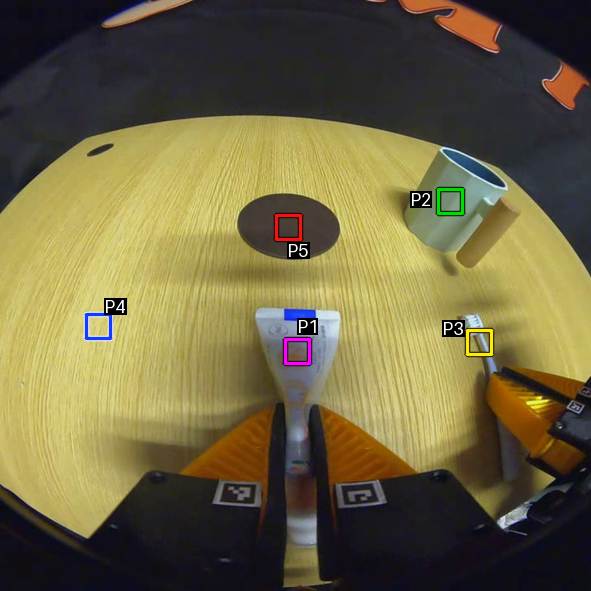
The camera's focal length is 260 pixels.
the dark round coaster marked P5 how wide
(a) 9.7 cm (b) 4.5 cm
a
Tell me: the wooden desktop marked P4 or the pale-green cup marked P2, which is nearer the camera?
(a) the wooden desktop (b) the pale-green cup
a
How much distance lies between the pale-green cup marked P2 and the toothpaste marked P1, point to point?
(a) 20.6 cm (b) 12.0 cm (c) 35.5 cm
a
